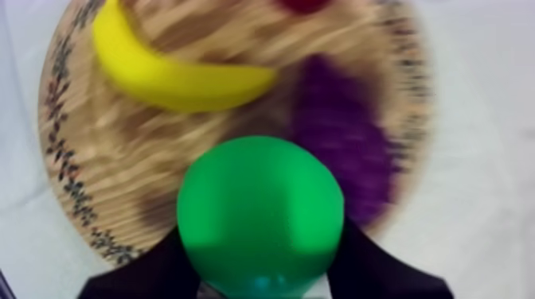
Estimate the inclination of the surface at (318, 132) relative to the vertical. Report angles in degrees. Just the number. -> 60
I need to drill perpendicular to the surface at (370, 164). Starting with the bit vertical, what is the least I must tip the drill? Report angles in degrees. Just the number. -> 9
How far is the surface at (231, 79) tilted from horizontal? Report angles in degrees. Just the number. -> 15
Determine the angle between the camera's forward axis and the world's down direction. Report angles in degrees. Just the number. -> 4
